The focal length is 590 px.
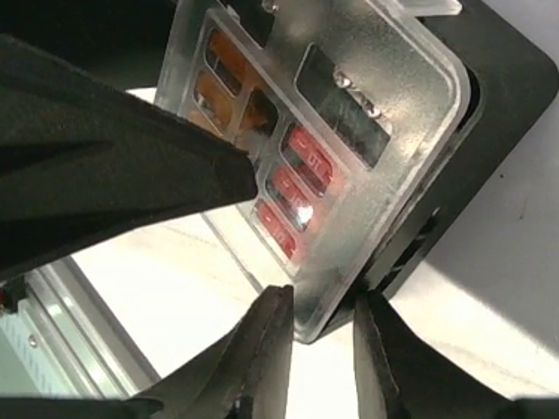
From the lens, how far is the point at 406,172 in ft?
0.395

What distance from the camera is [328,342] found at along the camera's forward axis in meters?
0.215

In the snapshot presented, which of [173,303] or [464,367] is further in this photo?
[173,303]

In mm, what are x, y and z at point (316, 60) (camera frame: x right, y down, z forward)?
(8, -33, 131)

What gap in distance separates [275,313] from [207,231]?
0.129 m

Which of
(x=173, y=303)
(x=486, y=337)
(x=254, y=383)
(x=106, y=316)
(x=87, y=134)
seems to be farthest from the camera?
(x=106, y=316)

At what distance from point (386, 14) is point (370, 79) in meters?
0.013

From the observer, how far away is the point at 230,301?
0.250 metres

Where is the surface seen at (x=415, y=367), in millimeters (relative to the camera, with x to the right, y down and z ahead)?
(21, 24, 90)

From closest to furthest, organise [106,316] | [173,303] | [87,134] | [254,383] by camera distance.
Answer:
[254,383] < [87,134] < [173,303] < [106,316]

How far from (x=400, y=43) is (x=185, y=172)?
5.8 cm

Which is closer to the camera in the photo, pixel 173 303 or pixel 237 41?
pixel 237 41

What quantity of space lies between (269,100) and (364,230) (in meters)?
0.040

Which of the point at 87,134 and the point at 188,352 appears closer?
the point at 87,134

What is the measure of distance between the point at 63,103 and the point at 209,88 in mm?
47

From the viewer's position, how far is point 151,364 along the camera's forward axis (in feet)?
1.056

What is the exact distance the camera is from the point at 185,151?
13.8cm

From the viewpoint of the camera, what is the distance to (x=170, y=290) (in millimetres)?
282

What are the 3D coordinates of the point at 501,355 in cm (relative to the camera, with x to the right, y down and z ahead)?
(6.3, 4.2, 16.3)

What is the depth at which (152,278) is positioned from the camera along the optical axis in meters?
0.291

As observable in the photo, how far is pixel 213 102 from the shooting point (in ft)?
0.534

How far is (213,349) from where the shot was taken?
0.103 metres

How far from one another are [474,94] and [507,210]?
2.00 inches
